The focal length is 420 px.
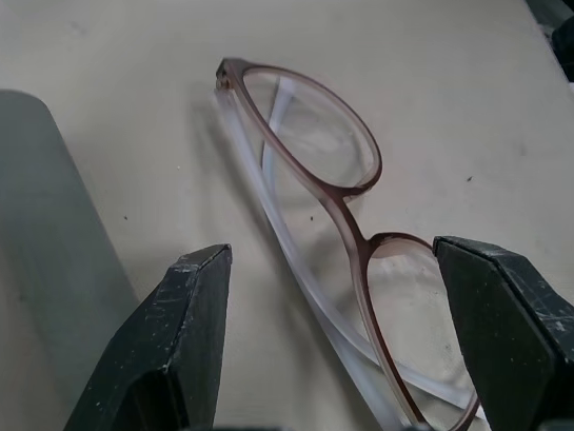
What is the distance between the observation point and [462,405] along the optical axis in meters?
0.12

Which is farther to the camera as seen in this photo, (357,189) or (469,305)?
(357,189)

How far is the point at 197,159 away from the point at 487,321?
0.10 m

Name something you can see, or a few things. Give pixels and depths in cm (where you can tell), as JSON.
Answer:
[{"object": "case", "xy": [28, 217], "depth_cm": 10.2}, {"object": "glasses", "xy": [358, 236]}]

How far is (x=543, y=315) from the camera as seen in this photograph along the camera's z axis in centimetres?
6.6

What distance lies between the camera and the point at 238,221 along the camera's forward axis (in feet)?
0.43

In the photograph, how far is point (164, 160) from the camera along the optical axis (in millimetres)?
137

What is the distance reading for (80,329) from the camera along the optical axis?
9.7 centimetres

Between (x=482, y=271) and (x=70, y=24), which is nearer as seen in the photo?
(x=482, y=271)

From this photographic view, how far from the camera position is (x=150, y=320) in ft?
0.23

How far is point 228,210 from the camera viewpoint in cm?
13.3

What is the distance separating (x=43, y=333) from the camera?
97mm

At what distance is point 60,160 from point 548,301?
0.12m

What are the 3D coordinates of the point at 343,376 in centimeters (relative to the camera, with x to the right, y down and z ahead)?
(1.6, 4.6, 11.9)

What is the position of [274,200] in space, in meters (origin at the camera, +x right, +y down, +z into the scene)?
(-0.004, -0.005, 0.134)

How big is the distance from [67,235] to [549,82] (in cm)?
18.0

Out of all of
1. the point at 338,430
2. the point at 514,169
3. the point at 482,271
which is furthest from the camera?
the point at 514,169

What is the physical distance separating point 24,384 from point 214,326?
0.06 metres
